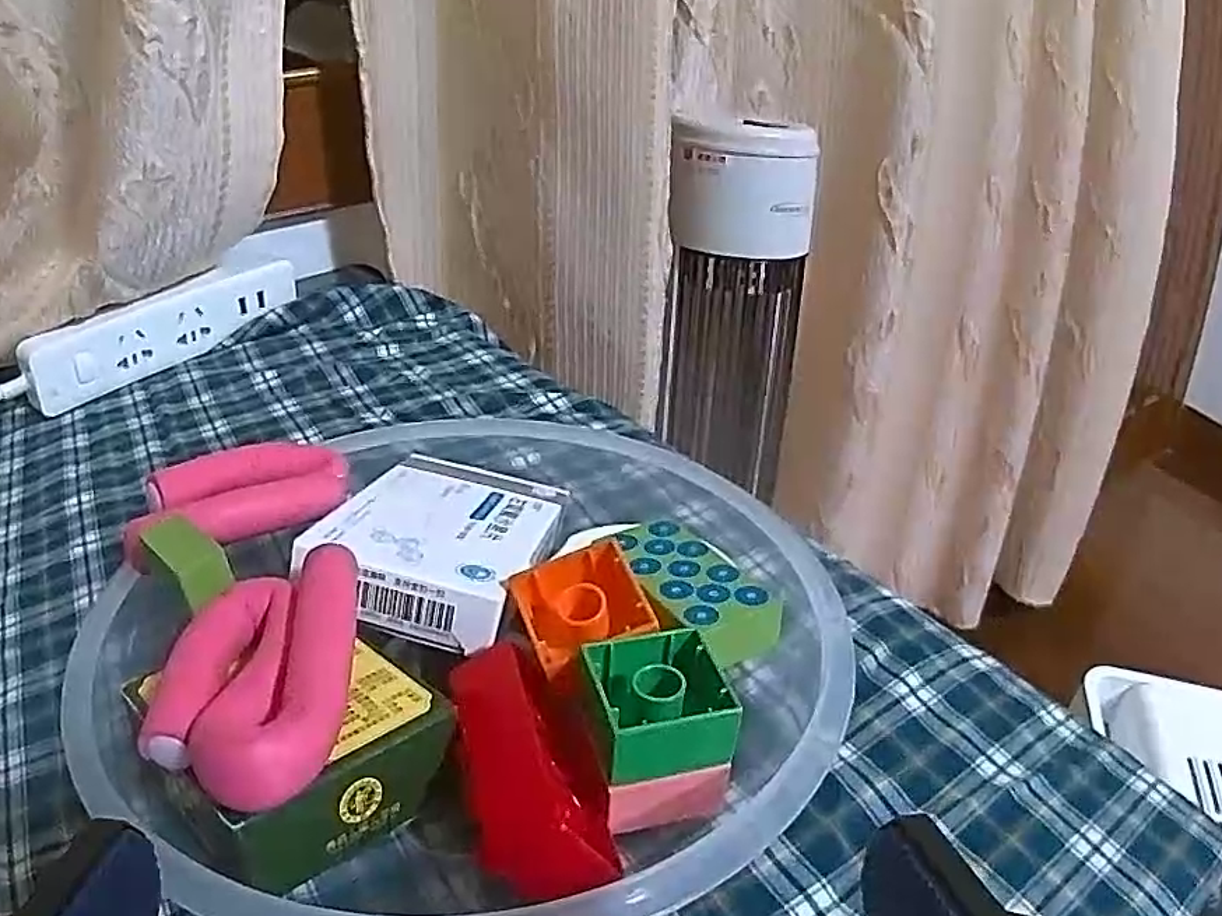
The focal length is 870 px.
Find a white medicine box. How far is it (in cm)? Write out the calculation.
Location: (435, 550)
Endpoints: (319, 522), (517, 573)
Span in the image = √((517 − 319)² + (573 − 522)²) = 204 px
Actual span ≈ 6.0 cm
Distance from the camera = focal length × actual span ÷ span in the image = 870 × 6.0 ÷ 204 = 25.6 cm
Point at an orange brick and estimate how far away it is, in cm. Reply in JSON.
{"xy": [582, 606], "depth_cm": 22.9}
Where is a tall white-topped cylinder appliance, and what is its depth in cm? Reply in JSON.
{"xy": [743, 291], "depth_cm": 61.4}
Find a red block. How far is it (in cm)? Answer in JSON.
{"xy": [533, 781], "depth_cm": 18.7}
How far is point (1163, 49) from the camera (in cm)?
77.5
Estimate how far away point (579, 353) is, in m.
0.61
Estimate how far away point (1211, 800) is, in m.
0.34
